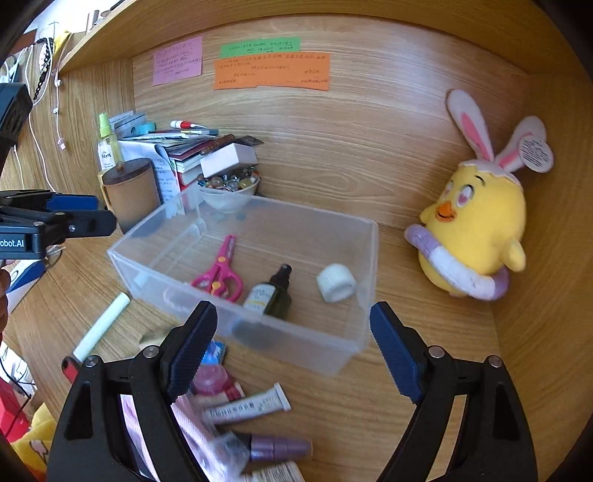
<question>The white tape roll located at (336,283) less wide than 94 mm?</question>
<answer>yes</answer>
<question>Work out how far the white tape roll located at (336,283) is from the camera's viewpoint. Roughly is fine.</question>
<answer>228 mm</answer>
